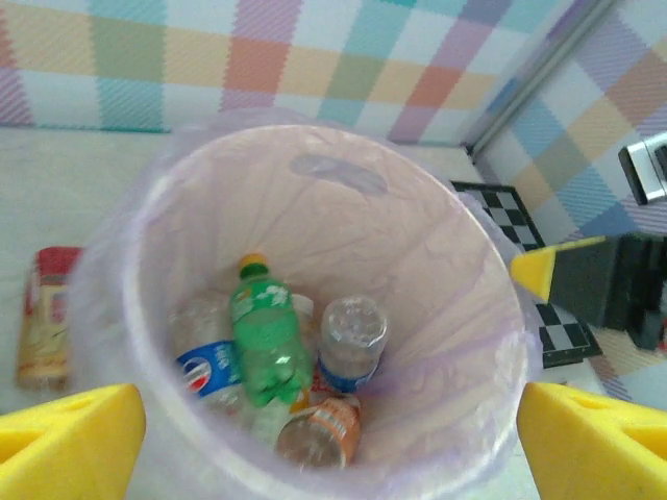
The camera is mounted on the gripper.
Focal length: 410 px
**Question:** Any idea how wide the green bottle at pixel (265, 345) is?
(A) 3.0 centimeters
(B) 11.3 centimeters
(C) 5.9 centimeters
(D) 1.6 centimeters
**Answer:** (C)

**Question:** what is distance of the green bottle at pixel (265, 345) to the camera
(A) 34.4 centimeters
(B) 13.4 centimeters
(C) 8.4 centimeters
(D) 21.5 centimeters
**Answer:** (A)

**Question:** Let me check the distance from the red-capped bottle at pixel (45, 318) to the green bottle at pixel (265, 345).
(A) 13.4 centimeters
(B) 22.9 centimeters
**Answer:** (B)

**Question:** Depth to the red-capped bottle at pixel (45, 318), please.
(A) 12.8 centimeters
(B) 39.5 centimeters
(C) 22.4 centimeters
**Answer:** (B)

